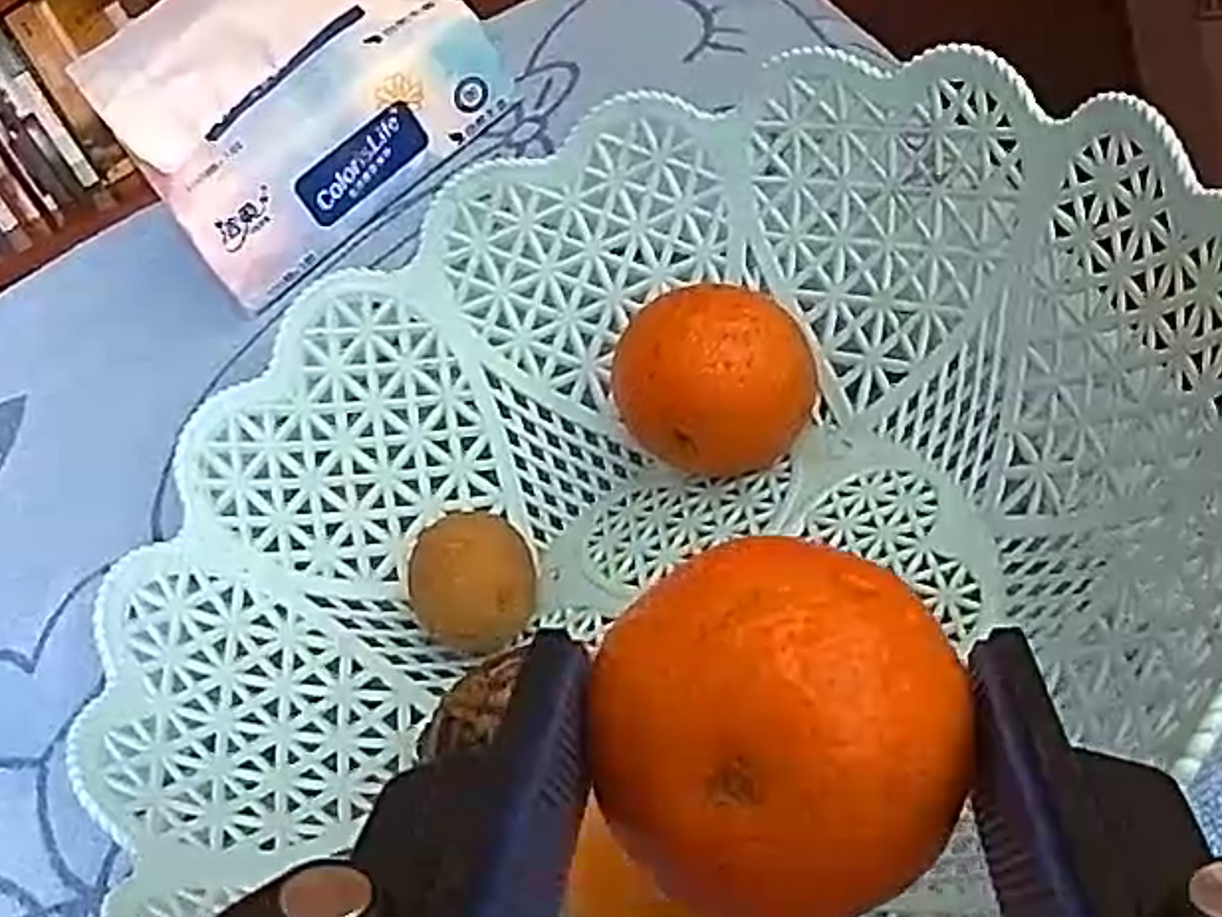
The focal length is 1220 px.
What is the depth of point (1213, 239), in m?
0.179
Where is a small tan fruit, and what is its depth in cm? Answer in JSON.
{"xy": [467, 568], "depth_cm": 22.9}
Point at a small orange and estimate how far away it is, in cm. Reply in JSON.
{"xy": [709, 362], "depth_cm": 22.9}
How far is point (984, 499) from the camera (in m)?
0.223
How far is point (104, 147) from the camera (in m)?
1.133
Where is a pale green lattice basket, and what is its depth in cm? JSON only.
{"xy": [1062, 433], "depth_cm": 21.4}
